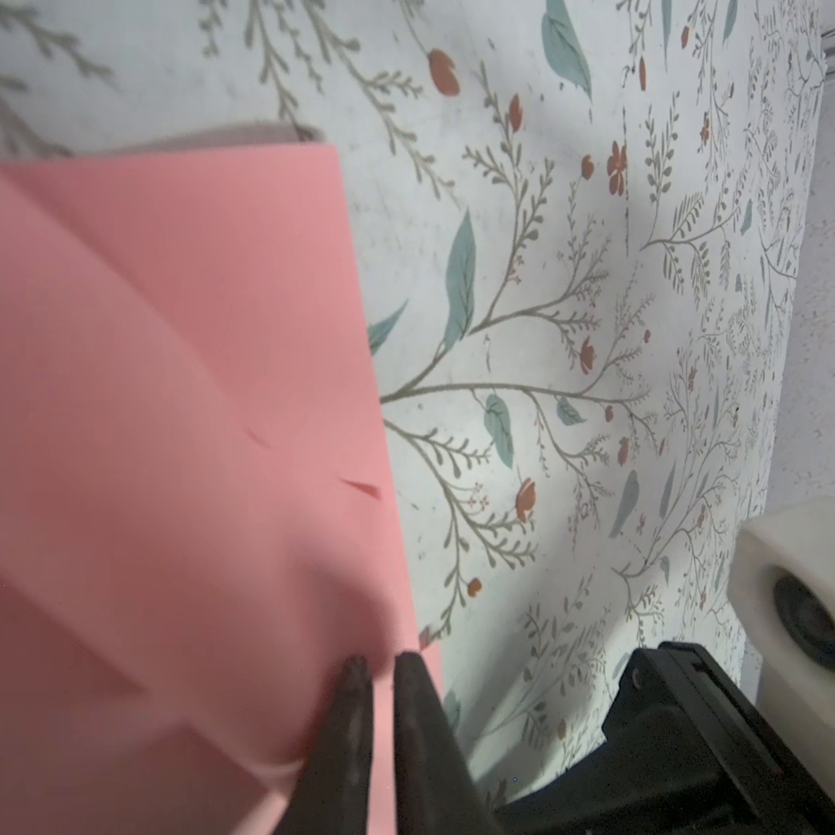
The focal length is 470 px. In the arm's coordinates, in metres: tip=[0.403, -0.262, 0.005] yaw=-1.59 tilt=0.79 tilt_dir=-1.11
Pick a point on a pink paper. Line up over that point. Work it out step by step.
Pink paper: at (85, 566)
Spot straight below the gripper: (362, 666)
Gap right in the picture ≈ -0.049 m
Gap up in the picture ≈ 0.037 m
Picture right, in the arm's axes = (cos(yaw), sin(yaw)) = (cos(-1.59), sin(-1.59)) = (-0.019, -1.000)
Picture up, in the arm's axes = (-sin(yaw), cos(yaw)) = (1.000, -0.019)
Move = gap right × picture right + gap up × picture up = -0.049 × (-0.019, -1.000) + 0.037 × (1.000, -0.019) = (0.038, 0.048) m
New position = tip + move = (0.403, -0.262) + (0.038, 0.048) = (0.441, -0.214) m
Length of the move = √(0.038² + 0.048²) = 0.061 m
Lined up before moving (within 0.02 m)? 0.061 ≥ 0.02, so no
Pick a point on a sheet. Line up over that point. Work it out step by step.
Sheet: at (577, 149)
Spot straight below the gripper: (362, 666)
Gap right in the picture ≈ 0.082 m
Gap up in the picture ≈ 0.118 m
Picture right, in the arm's axes = (cos(yaw), sin(yaw)) = (cos(-1.59), sin(-1.59)) = (-0.019, -1.000)
Picture up, in the arm's axes = (-sin(yaw), cos(yaw)) = (1.000, -0.019)
Move = gap right × picture right + gap up × picture up = 0.082 × (-0.019, -1.000) + 0.118 × (1.000, -0.019) = (0.116, -0.084) m
New position = tip + move = (0.403, -0.262) + (0.116, -0.084) = (0.519, -0.346) m
Length of the move = √(0.116² + (-0.084)²) = 0.143 m
Lined up before moving (within 0.02 m)? 0.143 ≥ 0.02, so no
